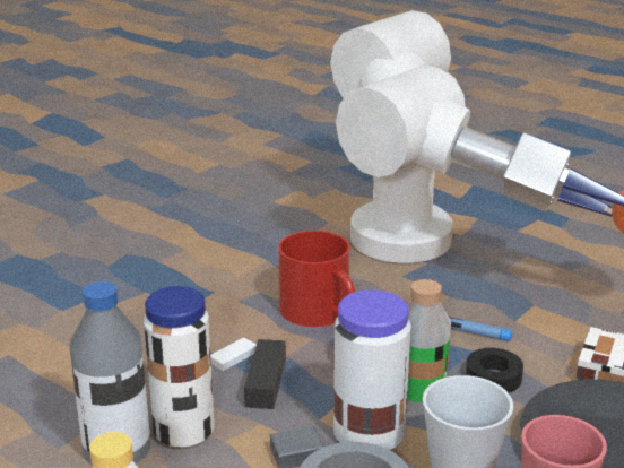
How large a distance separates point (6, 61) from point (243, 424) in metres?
1.340

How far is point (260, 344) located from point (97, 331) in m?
0.246

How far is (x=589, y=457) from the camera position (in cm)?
84.5

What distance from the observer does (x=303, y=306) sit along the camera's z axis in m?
1.168

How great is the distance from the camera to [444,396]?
948 mm

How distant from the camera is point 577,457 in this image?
857 mm

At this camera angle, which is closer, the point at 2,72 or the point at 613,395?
the point at 613,395

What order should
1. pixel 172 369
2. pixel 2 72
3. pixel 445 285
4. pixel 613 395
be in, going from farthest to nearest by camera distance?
pixel 2 72
pixel 445 285
pixel 613 395
pixel 172 369

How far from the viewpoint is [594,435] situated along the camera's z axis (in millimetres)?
837

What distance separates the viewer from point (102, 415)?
92.4 cm

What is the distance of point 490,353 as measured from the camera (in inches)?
43.11

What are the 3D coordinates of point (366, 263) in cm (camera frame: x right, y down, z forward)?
(7.2, 3.9, 131.6)

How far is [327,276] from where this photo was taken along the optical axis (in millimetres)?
1150

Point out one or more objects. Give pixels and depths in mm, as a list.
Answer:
- block (294, 447): 953 mm
- bottle (426, 341): 989 mm
- jar (179, 365): 931 mm

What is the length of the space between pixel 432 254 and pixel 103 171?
0.571 m

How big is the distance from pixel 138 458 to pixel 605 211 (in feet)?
1.947

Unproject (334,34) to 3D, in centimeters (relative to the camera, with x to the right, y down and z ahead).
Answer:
(5.0, -45.6, 228.9)
